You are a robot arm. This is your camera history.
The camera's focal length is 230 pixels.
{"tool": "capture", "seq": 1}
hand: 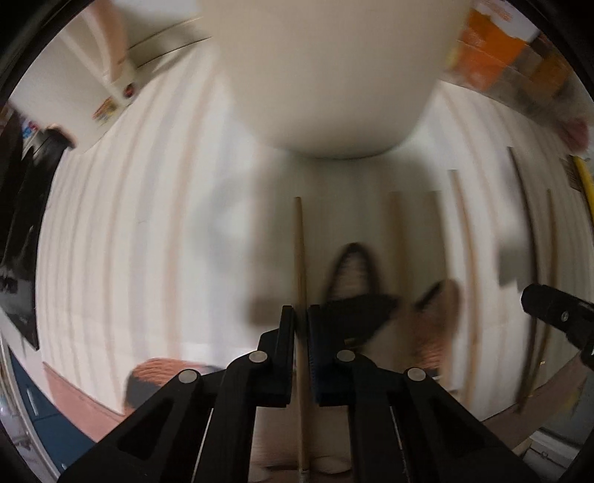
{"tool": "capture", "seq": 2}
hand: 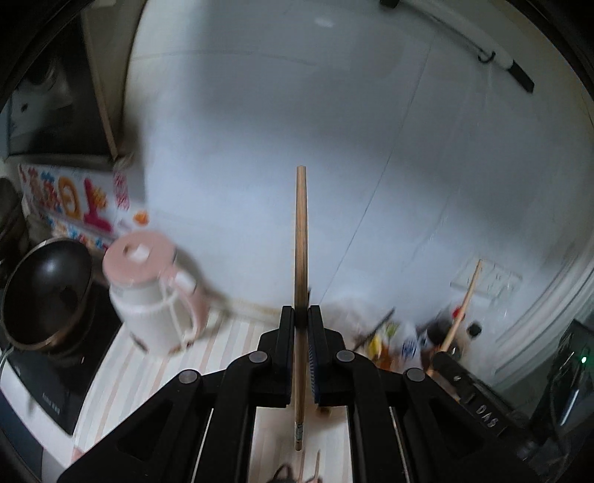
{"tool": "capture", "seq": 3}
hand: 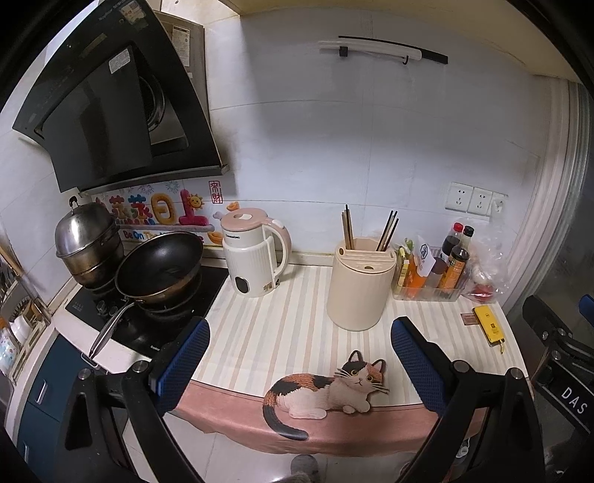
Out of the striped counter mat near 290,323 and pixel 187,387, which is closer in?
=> pixel 187,387
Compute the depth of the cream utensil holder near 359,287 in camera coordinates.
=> about 46.7 cm
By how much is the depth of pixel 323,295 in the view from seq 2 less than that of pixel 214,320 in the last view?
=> 11.9 cm
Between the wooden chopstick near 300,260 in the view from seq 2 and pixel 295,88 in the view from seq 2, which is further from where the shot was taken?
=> pixel 295,88 in the view from seq 2
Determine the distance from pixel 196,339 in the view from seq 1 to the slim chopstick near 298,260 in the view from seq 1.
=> about 8.7 cm
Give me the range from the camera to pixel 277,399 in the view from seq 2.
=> about 6.4 cm
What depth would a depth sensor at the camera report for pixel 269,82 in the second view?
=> about 23.2 cm
